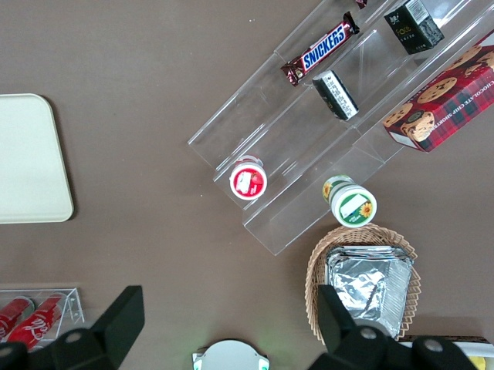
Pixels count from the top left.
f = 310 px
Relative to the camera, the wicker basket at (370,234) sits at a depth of 63 cm.
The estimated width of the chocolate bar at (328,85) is 3 cm.
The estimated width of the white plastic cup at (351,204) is 5 cm.
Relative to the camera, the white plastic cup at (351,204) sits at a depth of 39 cm.
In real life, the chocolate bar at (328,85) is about 7 cm long.
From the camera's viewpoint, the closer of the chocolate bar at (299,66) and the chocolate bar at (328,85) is the chocolate bar at (328,85).
